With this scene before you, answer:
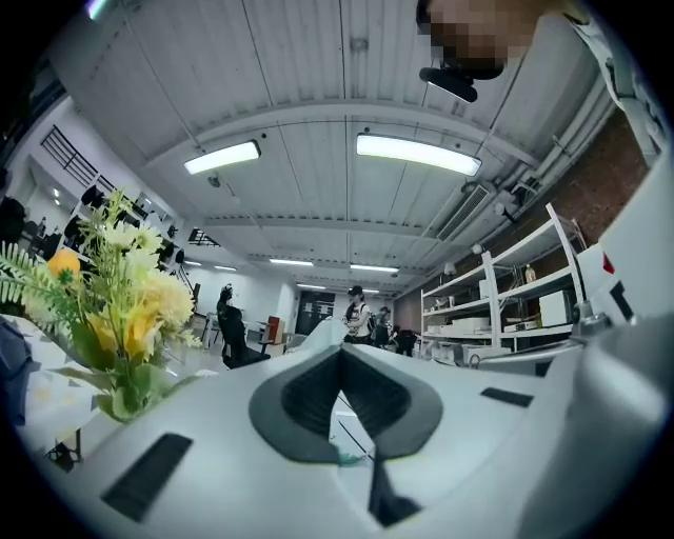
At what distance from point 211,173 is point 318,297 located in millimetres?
4218

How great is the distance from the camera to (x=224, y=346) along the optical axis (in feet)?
5.53

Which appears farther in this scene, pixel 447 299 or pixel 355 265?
pixel 355 265

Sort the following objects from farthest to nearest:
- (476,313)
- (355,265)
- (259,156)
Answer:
1. (355,265)
2. (476,313)
3. (259,156)

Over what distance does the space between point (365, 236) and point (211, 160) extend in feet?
9.48

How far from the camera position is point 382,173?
182.5 cm

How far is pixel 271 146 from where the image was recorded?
5.126 ft

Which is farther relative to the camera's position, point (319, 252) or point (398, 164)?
point (319, 252)

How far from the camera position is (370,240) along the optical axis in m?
3.42

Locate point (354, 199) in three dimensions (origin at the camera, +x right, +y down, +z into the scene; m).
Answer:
(0.246, -1.085, 2.348)

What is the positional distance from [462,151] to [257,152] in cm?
220.9

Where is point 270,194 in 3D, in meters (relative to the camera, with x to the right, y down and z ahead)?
(-1.125, -1.237, 2.363)

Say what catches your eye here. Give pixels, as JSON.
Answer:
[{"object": "pouch", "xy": [317, 335]}]

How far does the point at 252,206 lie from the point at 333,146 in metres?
1.93

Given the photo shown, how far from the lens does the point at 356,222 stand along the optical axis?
2.82 m

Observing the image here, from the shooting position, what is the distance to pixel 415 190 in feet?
6.51

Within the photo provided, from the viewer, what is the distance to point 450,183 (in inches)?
68.46

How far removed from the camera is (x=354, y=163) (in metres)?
1.75
